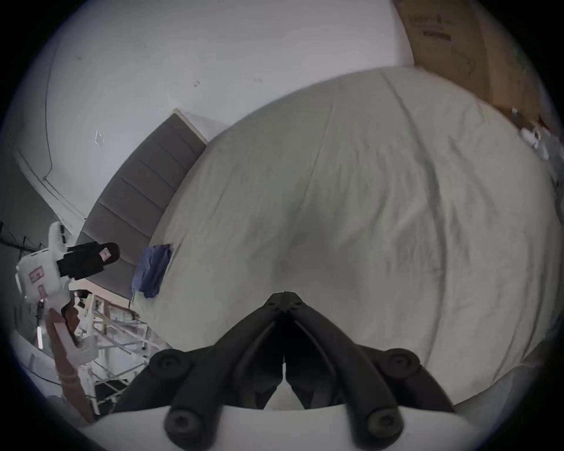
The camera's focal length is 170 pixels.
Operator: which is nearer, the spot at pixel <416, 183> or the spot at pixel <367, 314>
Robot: the spot at pixel <367, 314>
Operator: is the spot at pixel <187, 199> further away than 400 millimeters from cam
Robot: yes
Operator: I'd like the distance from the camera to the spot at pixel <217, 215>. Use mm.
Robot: 409 millimeters
